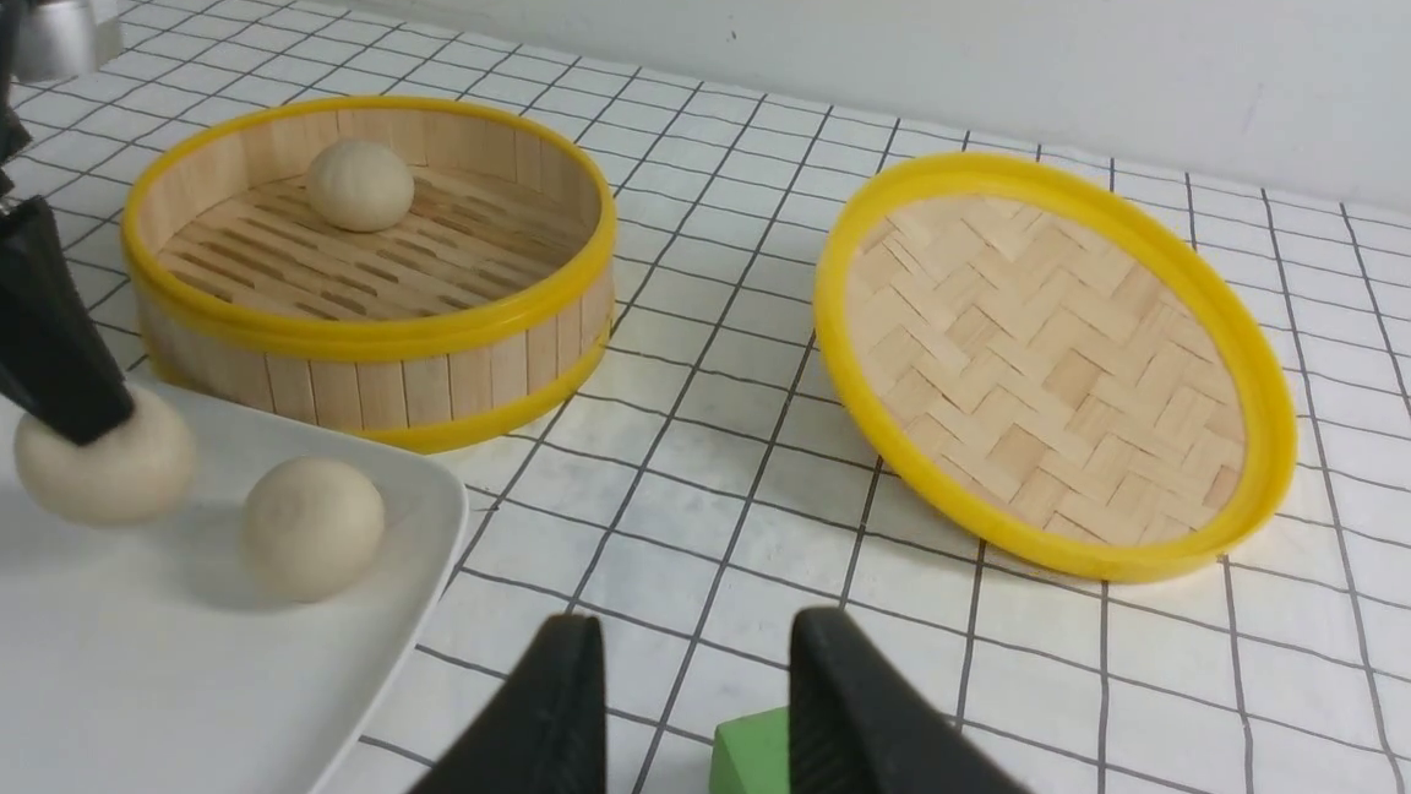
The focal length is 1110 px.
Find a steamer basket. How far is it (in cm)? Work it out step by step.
Location: (370, 338)
Edges: (128, 267), (611, 279)
Span in the image = sqrt((611 - 128)^2 + (279 - 267)^2) = 483 px
True span: about 20.4 cm
Distance from the camera = focal length * true span / span in the image = 1110 * 20.4 / 483 = 46.9 cm
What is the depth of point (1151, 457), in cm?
48.5
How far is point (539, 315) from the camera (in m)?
0.465
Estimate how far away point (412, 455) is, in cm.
43.6
